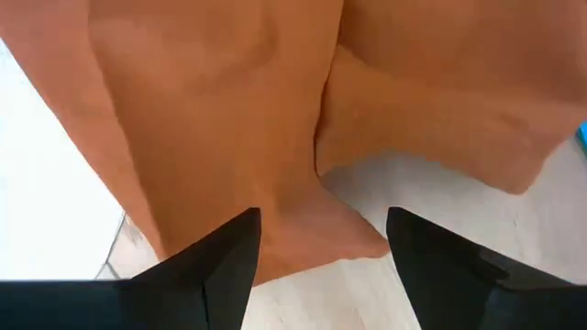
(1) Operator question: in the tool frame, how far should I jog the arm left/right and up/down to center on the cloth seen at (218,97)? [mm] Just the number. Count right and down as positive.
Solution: -48, -36
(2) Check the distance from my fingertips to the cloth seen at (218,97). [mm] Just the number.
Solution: 80
